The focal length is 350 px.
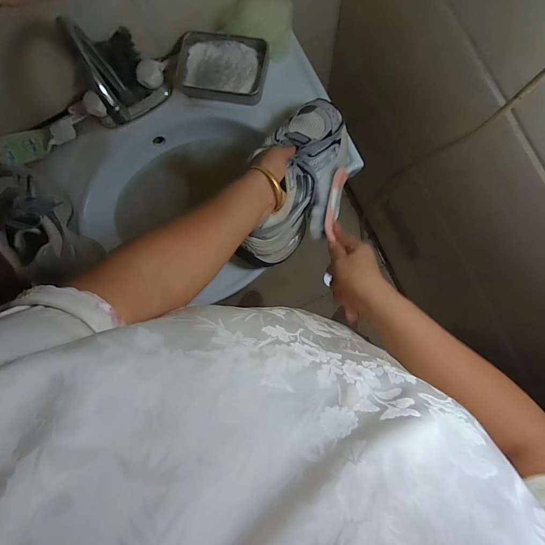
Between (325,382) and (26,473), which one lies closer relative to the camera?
(26,473)

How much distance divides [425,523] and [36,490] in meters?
0.155

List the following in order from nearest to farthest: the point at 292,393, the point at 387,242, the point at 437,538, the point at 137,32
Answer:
the point at 437,538 < the point at 292,393 < the point at 137,32 < the point at 387,242

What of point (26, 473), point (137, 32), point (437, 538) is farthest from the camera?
point (137, 32)

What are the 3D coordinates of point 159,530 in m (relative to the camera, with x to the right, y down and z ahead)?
(-0.040, 0.092, 0.124)

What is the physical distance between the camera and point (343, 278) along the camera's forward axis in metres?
0.413

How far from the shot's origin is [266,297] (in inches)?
51.34

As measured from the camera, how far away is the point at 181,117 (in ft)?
2.031

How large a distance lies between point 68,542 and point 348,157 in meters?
0.551

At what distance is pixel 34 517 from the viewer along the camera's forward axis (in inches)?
4.60

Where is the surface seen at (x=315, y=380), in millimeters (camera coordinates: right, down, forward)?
(26, 66, 214)

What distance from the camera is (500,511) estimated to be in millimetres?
156

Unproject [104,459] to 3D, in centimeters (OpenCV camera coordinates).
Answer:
(-6.6, 7.4, 13.8)

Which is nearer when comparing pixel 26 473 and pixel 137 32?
pixel 26 473

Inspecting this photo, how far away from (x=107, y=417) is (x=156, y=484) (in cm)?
3.5

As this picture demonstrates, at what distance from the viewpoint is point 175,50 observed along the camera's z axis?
59.6 centimetres

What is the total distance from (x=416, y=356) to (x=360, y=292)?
0.291ft

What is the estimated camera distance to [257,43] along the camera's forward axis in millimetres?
568

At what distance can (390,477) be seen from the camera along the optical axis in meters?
0.158

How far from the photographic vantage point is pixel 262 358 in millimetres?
213

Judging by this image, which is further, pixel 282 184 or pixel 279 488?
pixel 282 184

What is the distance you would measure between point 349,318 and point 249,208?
0.603 ft

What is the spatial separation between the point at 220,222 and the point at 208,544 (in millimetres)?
282
